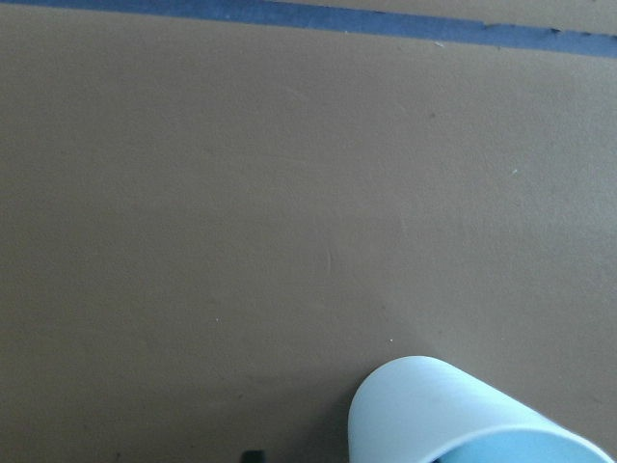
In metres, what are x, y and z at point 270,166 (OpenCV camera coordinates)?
(-0.016, -0.029, 0.190)

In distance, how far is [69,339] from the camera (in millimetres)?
187

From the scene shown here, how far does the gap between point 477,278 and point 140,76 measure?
168 mm

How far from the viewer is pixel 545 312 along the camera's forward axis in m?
0.202

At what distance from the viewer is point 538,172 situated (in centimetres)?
19.9

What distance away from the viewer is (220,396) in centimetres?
19.2

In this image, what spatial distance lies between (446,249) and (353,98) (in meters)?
0.077

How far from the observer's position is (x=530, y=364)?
20.2cm

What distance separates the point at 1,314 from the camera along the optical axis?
7.24 inches

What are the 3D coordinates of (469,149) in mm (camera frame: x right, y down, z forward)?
(70, -37, 196)

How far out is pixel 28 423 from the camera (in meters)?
0.187

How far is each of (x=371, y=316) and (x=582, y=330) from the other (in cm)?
9.8

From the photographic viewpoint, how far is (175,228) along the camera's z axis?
0.188m

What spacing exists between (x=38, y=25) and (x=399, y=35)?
14.9 centimetres

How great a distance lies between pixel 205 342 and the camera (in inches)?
7.52

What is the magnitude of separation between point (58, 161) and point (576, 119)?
0.223 meters

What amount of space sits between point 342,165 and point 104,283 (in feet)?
0.366

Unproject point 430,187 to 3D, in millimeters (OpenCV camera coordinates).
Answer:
(53, -20, 195)
